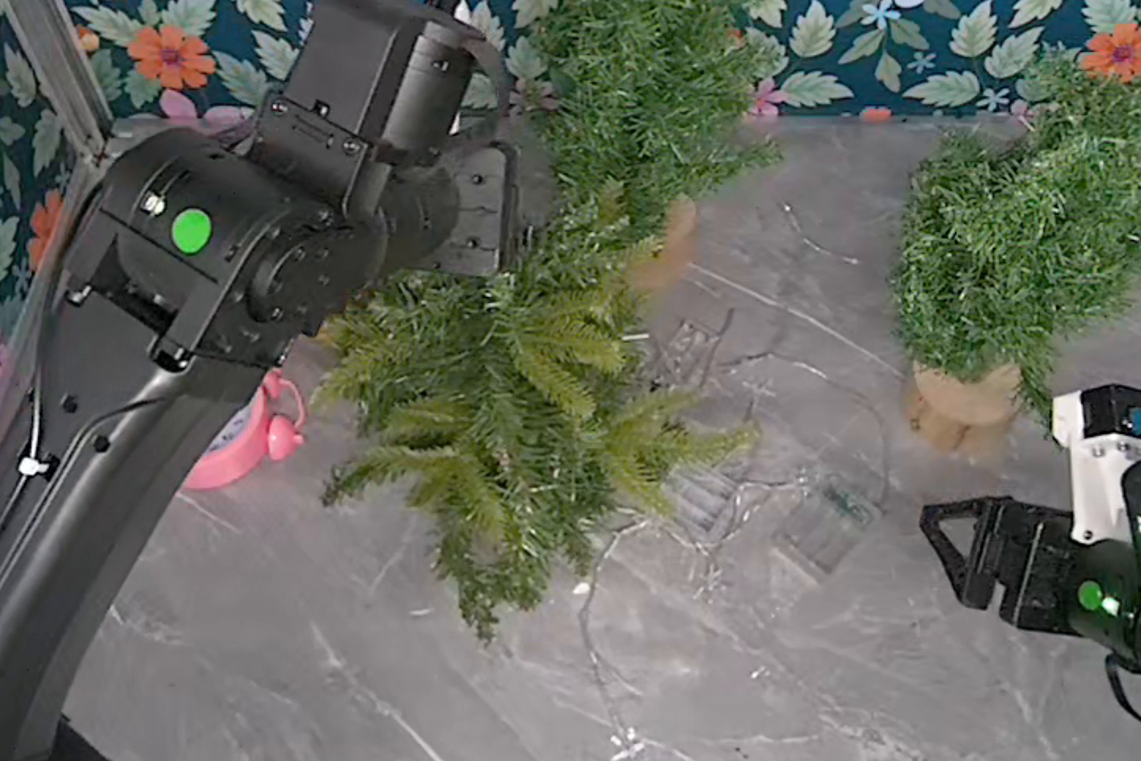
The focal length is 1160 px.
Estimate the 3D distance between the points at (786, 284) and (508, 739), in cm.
47.7
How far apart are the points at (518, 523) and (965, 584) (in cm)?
26.7
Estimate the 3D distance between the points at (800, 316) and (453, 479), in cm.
45.9
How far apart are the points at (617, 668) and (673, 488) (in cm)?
15.2
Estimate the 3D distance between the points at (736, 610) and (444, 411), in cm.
29.8
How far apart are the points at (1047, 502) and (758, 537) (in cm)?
24.3
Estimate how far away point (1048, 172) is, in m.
0.719
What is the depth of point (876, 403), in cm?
101.3
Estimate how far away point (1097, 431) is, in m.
0.676
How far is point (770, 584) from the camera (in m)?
0.914
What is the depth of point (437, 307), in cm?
66.1
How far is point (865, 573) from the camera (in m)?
0.924
